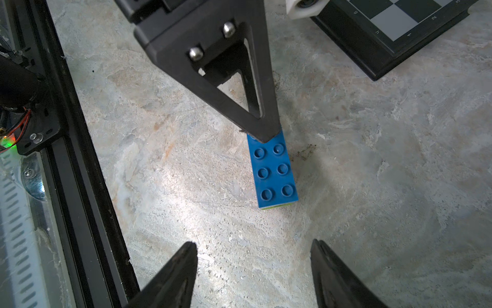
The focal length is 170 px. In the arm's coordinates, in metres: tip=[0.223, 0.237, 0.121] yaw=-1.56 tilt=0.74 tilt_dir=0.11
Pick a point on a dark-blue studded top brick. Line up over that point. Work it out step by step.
Dark-blue studded top brick: at (273, 170)
Going straight down, the gripper lands at: (259, 225)
Error right in the picture ≈ 0.016 m
Error up in the picture ≈ 0.050 m
Picture right, in the arm's axes = (cos(yaw), sin(yaw)) = (cos(-1.56), sin(-1.56)) = (0.011, -1.000)
Picture up, in the arm's axes = (-sin(yaw), cos(yaw)) = (1.000, 0.011)
Move = error right * picture right + error up * picture up = 0.016 * (0.011, -1.000) + 0.050 * (1.000, 0.011) = (0.050, -0.015) m
Target = tip + move = (0.223, 0.237) + (0.050, -0.015) = (0.273, 0.222) m
Distance to move = sqrt(0.050^2 + (-0.015)^2) = 0.052 m
Lined up already (within 0.02 m)? 0.052 >= 0.02, so no
